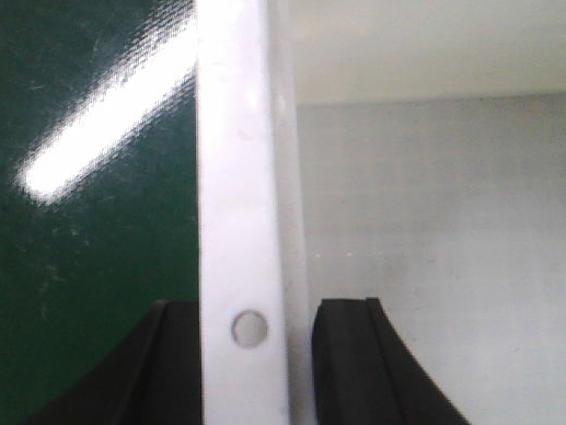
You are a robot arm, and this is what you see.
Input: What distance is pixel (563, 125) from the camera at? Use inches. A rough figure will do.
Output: 13 in
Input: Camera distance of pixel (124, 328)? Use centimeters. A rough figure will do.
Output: 31 cm
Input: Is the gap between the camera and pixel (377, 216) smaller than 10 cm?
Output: no
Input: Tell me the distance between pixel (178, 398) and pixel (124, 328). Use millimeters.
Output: 243 mm
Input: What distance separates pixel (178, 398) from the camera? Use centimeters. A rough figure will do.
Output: 8 cm
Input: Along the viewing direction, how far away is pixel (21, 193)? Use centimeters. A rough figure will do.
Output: 33 cm
